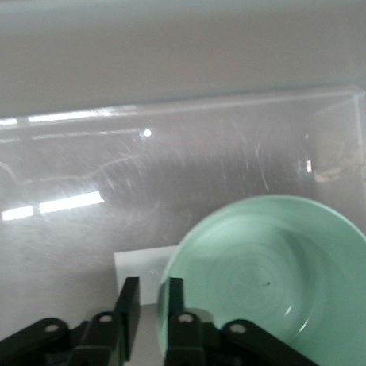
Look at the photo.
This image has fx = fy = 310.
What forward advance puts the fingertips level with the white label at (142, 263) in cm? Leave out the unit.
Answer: 3.4
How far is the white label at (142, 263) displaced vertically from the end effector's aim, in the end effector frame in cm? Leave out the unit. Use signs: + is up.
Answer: 1.3
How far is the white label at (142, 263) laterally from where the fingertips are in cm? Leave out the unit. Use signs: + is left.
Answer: 0.9
